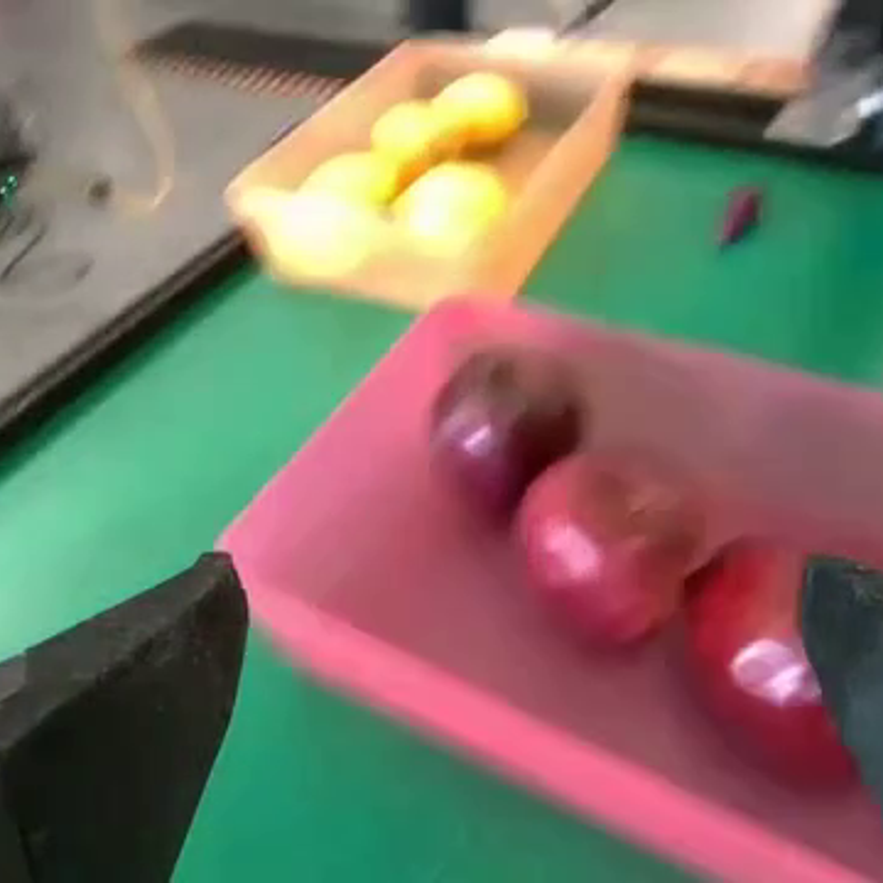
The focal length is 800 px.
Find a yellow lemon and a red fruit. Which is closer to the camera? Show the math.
Yellow lemon: pixel (484, 101), depth ~ 60.3 cm
Red fruit: pixel (756, 683), depth ~ 24.8 cm
Comparison: 24.8 < 60.3
Closer: red fruit
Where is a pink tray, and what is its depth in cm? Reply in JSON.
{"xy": [849, 469], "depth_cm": 33.6}
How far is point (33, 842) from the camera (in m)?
0.062
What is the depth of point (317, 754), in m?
0.308
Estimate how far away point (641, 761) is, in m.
0.290
